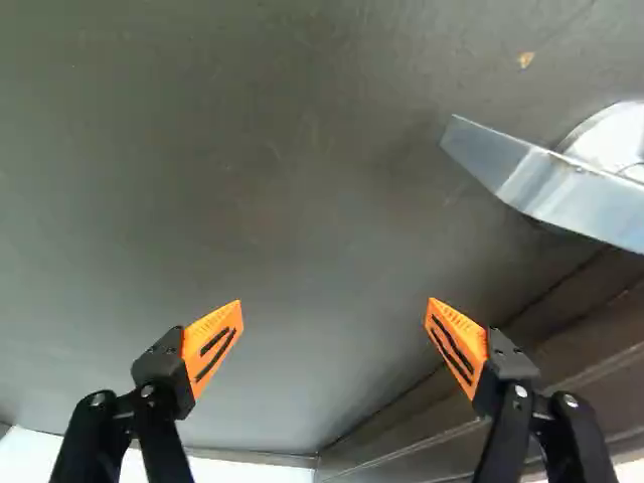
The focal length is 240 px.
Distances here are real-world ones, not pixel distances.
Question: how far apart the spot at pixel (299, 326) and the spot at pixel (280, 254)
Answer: Roughly 12.5 centimeters in a straight line.

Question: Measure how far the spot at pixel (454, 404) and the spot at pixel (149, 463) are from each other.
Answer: That's roughly 32.0 centimeters.

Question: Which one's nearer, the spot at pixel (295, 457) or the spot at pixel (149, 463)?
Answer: The closer one is the spot at pixel (149, 463).

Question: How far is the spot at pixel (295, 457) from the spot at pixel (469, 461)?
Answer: It comes to 70.1 centimeters.

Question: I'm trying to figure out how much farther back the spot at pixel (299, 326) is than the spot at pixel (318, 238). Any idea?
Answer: I'd say 8.7 centimeters.

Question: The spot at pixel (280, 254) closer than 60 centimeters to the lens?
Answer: Yes.

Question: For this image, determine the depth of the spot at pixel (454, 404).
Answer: About 29.0 centimeters.

